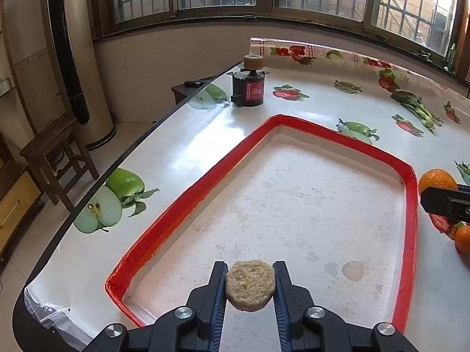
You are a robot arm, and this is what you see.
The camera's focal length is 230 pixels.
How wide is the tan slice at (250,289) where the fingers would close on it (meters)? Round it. 0.02 metres
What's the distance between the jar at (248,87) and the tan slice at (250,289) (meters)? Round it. 0.36 metres
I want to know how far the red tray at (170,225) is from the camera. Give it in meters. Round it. 0.19 metres
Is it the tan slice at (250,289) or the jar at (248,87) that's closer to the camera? The tan slice
